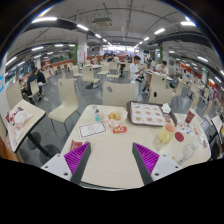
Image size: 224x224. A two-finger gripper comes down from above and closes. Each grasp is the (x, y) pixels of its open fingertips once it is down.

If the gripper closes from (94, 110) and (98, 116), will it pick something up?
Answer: No

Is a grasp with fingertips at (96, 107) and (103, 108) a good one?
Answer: No

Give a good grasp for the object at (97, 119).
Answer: [[93, 112], [100, 113]]

